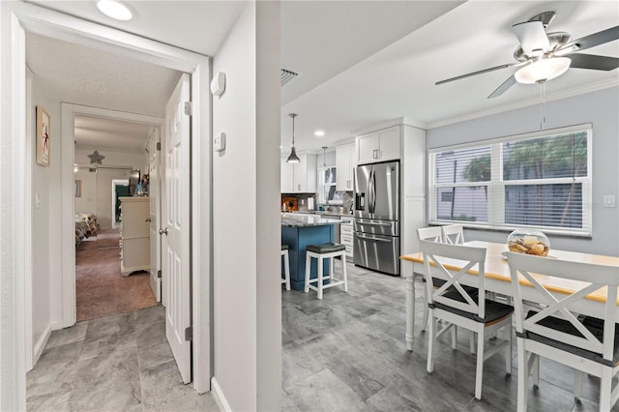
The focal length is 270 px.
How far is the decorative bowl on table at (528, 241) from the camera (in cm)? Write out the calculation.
Edges: (507, 238), (550, 245)
Real size: about 31.2 cm
Apparent size = sqrt((550 - 507)^2 + (245 - 238)^2) = 44 px
Depth = focal length * real size / apparent size = 270 * 31.2 / 44 = 191.5 cm
